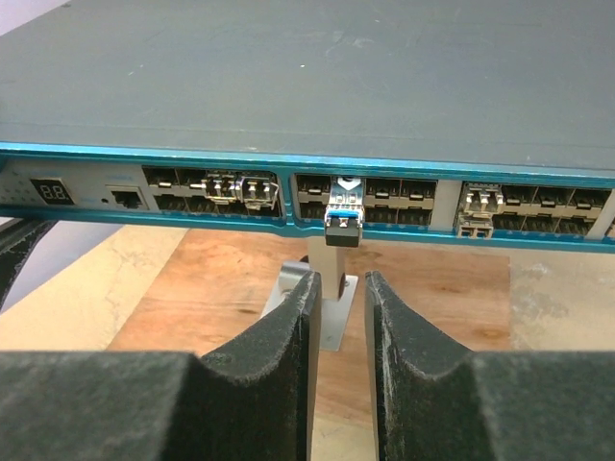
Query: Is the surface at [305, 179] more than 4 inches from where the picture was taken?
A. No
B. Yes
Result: B
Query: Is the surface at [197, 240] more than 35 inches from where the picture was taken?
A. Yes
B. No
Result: B
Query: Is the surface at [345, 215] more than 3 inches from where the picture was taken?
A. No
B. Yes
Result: B
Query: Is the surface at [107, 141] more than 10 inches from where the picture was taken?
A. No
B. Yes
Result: A
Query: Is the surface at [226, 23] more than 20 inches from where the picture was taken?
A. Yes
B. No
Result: B
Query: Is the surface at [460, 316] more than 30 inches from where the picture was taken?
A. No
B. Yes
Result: A
